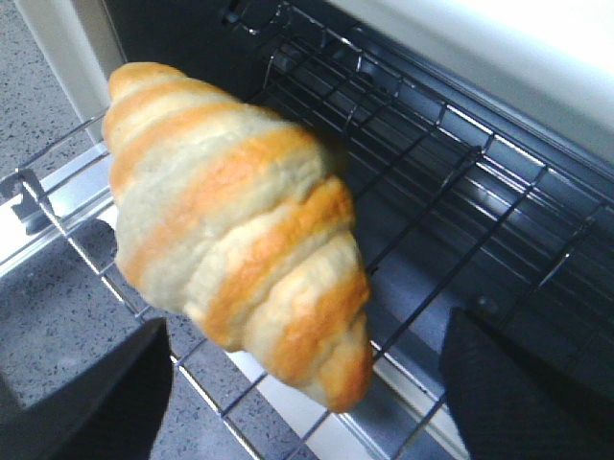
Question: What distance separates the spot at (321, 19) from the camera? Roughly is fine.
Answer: 27 centimetres

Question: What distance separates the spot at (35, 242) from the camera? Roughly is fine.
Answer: 23 centimetres

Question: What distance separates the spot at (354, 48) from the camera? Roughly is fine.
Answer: 27 centimetres

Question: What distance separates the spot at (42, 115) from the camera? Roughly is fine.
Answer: 33 centimetres

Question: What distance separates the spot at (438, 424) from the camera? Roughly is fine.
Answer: 19 centimetres

